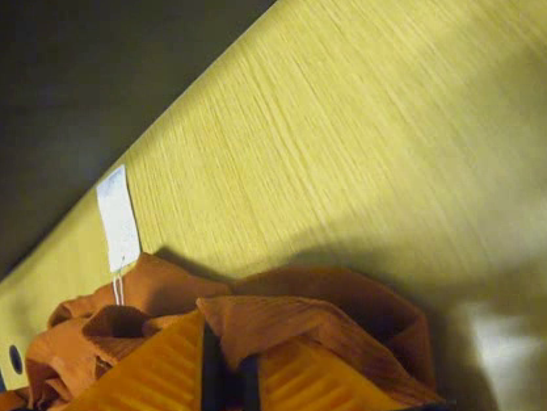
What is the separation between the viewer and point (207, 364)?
0.360 ft

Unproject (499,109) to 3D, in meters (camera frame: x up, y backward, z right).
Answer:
(0.043, -0.166, 0.102)

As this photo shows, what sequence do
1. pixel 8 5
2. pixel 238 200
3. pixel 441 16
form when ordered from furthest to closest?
pixel 238 200
pixel 441 16
pixel 8 5

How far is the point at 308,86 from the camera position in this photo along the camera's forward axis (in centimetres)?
23.5

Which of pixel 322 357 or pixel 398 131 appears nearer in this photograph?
pixel 322 357

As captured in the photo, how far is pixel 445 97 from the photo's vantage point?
183mm

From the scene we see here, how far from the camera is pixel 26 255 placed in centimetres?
49.3

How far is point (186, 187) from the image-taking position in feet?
0.978

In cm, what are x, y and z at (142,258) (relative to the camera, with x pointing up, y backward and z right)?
(-4.4, -28.4, -9.0)

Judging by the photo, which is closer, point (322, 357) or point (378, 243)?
point (322, 357)

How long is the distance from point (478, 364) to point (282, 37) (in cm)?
23.8

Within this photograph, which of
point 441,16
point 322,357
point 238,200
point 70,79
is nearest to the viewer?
point 322,357

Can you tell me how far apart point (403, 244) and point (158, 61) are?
0.193m

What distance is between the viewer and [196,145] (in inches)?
11.58

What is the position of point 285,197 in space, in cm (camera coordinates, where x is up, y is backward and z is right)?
(0.5, -24.2, 0.7)

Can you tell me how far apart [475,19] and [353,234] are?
13.6 cm

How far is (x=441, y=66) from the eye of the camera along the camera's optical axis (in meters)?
0.183

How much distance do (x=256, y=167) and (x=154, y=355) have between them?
0.166 m

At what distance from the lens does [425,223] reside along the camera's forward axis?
0.188 metres

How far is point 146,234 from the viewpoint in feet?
1.053

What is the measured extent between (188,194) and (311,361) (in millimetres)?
205

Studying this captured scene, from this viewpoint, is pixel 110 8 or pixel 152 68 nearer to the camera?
pixel 110 8

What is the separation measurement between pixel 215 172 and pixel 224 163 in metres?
0.011
